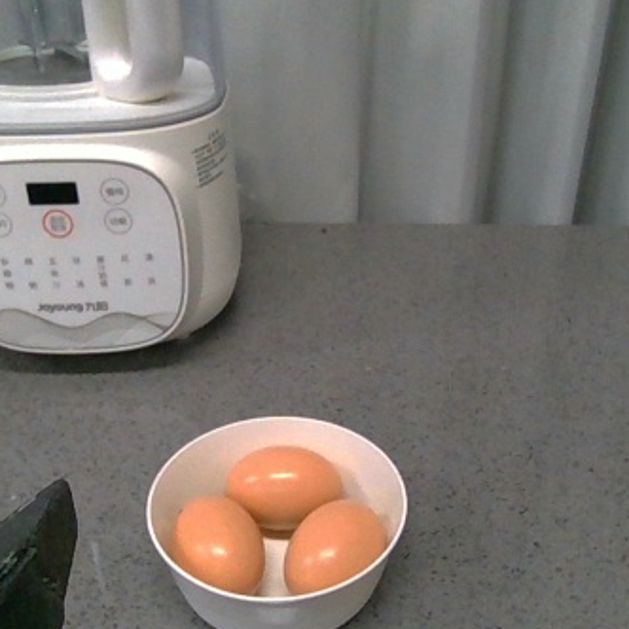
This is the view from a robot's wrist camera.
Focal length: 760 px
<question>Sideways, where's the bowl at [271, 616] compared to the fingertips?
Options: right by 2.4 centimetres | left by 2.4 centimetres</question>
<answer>left by 2.4 centimetres</answer>
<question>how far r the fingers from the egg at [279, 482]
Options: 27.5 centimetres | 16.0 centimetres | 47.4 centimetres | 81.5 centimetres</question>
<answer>27.5 centimetres</answer>
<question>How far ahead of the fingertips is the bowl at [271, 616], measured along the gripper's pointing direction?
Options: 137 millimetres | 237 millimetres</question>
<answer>137 millimetres</answer>
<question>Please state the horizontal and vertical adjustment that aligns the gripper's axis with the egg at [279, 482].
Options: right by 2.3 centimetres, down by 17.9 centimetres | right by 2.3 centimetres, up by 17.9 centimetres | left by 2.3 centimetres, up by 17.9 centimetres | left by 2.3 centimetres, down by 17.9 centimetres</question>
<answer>left by 2.3 centimetres, down by 17.9 centimetres</answer>
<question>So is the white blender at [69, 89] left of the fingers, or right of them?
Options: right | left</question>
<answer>left</answer>
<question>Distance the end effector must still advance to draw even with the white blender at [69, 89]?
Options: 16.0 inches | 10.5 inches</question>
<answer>16.0 inches</answer>
